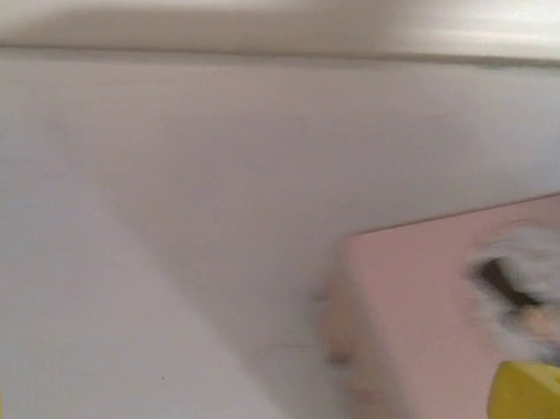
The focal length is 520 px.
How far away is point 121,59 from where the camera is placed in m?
0.492

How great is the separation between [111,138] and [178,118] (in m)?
0.063

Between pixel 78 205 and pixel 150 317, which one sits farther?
pixel 78 205

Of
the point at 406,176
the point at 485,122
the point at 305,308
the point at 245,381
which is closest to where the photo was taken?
the point at 245,381

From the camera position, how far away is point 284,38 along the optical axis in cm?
54.7

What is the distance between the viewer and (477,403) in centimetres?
28.2

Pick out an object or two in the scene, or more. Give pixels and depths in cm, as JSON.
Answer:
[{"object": "pink box", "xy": [456, 382], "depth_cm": 28.6}]

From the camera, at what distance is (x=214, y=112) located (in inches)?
18.68

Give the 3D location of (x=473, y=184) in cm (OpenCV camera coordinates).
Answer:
(17.5, -2.3, 48.4)

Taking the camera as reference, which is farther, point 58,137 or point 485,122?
point 485,122

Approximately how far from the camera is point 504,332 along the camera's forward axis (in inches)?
12.12

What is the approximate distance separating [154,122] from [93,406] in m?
0.244

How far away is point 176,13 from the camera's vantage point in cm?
50.5

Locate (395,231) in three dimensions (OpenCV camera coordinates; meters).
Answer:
(0.071, 0.014, 0.331)

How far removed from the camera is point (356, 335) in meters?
0.314

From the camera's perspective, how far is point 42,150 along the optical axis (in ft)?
1.362

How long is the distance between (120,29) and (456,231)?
37.8 cm

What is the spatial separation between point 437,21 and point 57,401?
507 millimetres
